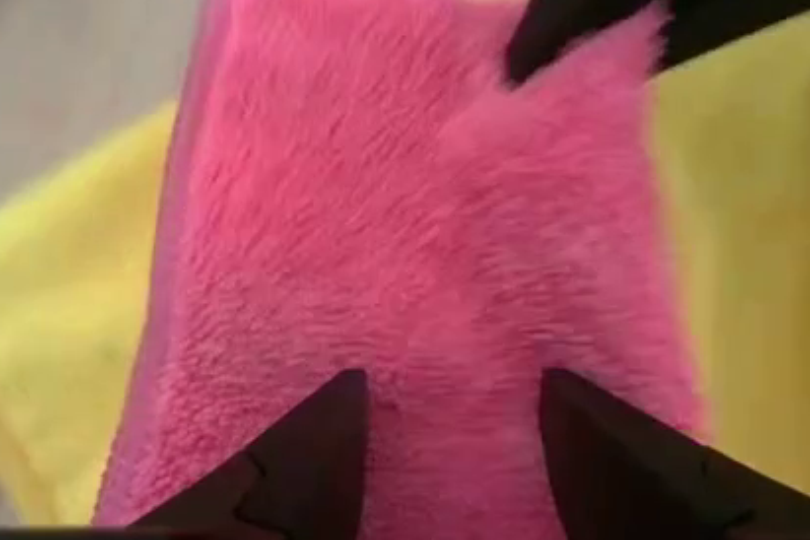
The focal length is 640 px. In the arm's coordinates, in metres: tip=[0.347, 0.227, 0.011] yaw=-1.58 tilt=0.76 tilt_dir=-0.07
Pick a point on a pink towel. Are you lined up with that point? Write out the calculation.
Pink towel: pixel (410, 233)
Where the gripper would land if lowered vertically: (464, 391)
Error right in the picture ≈ -0.009 m
Error up in the picture ≈ 0.027 m
Picture right, in the arm's axes = (cos(yaw), sin(yaw)) = (cos(-1.58), sin(-1.58)) = (-0.009, -1.000)
Picture up, in the arm's axes = (-sin(yaw), cos(yaw)) = (1.000, -0.009)
Move = error right · picture right + error up · picture up = -0.009 · (-0.009, -1.000) + 0.027 · (1.000, -0.009) = (0.027, 0.009) m
New position = tip + move = (0.347, 0.227) + (0.027, 0.009) = (0.374, 0.236) m
Distance to move = √(0.027² + 0.009²) = 0.028 m
Lined up (within 0.02 m)? 0.028 ≥ 0.02, so no
